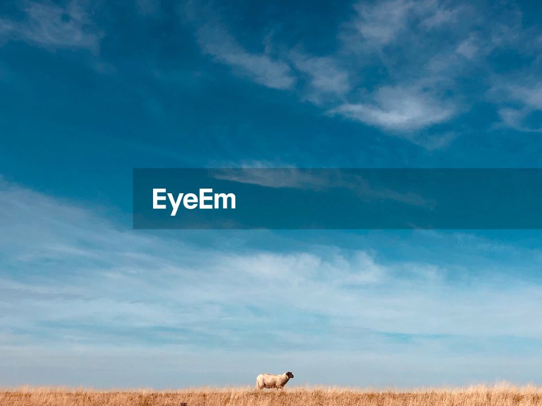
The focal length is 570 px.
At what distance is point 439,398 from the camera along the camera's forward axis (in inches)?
977

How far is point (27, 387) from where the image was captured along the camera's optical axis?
30.5 meters

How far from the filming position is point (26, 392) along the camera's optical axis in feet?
92.3

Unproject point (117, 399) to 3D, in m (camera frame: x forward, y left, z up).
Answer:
(25.74, 6.96, -8.95)

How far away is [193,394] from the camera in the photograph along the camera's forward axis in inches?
1079

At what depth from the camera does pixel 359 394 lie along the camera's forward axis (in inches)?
1048

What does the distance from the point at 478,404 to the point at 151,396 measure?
14.3 m

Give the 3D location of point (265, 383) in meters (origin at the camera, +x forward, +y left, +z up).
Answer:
(32.82, 0.34, -10.31)

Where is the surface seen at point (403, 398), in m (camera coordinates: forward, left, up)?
(25.33, -5.74, -8.51)

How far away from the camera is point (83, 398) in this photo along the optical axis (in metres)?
26.5

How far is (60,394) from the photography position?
1089 inches

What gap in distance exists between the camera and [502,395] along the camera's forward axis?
26079 mm

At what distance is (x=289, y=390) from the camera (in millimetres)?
28443

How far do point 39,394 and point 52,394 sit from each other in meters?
0.59
